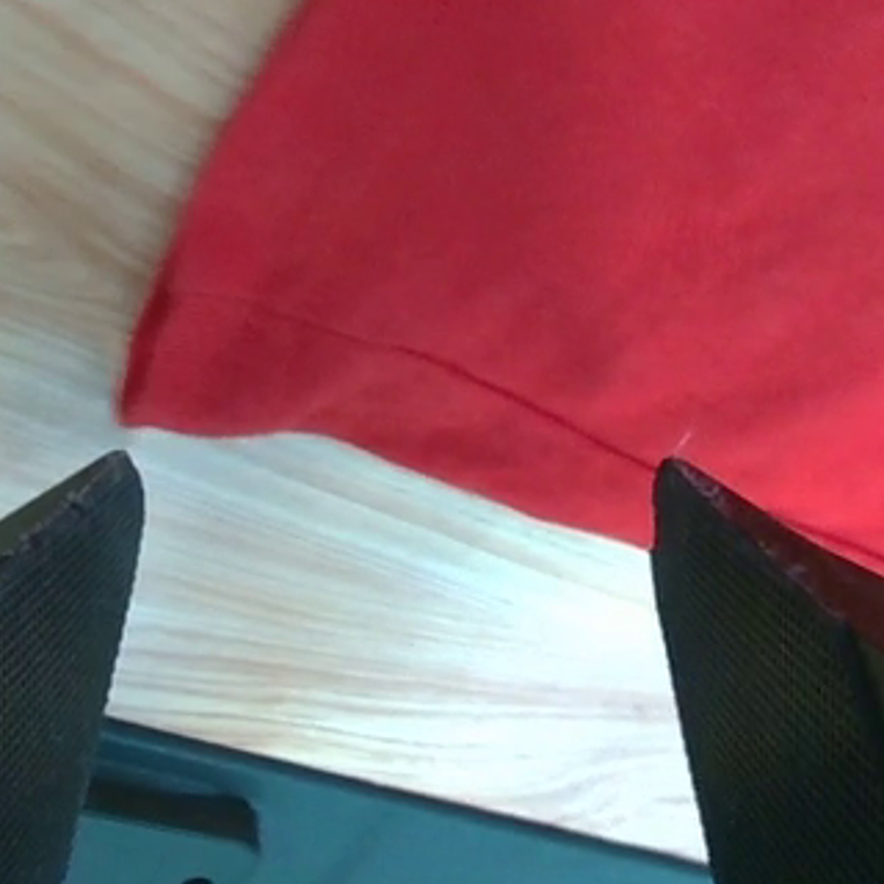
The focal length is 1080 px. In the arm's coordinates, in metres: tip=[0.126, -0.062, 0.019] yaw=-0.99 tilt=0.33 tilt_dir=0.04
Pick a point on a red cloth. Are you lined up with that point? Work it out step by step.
Red cloth: pixel (763, 98)
Where the gripper would land: (375, 424)
Gap right in the picture: about 0.052 m
Gap up in the picture: about 0.048 m
Picture right, in the arm's axes = (cos(yaw), sin(yaw)) = (cos(-0.99), sin(-0.99)) = (0.549, -0.836)
Picture up, in the arm's axes = (-sin(yaw), cos(yaw)) = (0.836, 0.549)
Move = gap right * picture right + gap up * picture up = 0.052 * (0.549, -0.836) + 0.048 * (0.836, 0.549) = (0.069, -0.017) m
New position = tip + move = (0.126, -0.062) + (0.069, -0.017) = (0.195, -0.079) m
Length of the move = sqrt(0.069^2 + (-0.017)^2) = 0.071 m
Lined up (within 0.02 m)? 0.071 >= 0.02, so no
